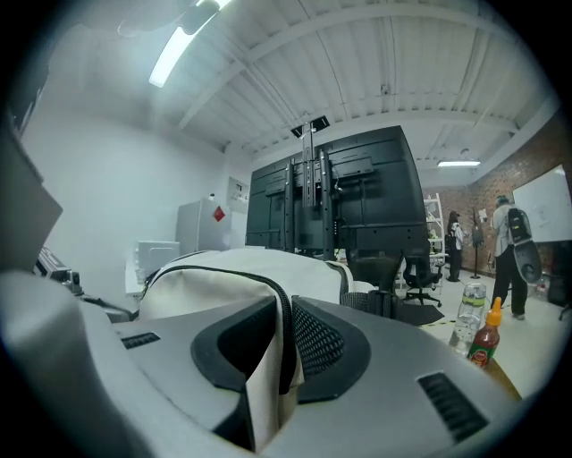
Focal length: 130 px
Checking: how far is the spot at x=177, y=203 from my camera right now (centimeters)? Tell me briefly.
In camera coordinates, the spot at x=177, y=203 has a depth of 157.1 centimeters.
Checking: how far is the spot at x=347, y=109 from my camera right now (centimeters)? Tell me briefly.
In camera coordinates, the spot at x=347, y=109 has a depth of 152.7 centimeters.
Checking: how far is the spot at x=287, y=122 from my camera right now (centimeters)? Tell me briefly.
In camera coordinates, the spot at x=287, y=122 has a depth of 189.3 centimeters.
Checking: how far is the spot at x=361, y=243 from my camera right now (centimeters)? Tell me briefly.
In camera coordinates, the spot at x=361, y=243 has a depth of 59.6 centimeters.
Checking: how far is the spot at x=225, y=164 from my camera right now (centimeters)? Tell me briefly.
In camera coordinates, the spot at x=225, y=164 has a depth of 218.9 centimeters.
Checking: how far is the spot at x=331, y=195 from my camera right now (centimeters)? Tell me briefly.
In camera coordinates, the spot at x=331, y=195 has a depth of 61.7 centimeters.
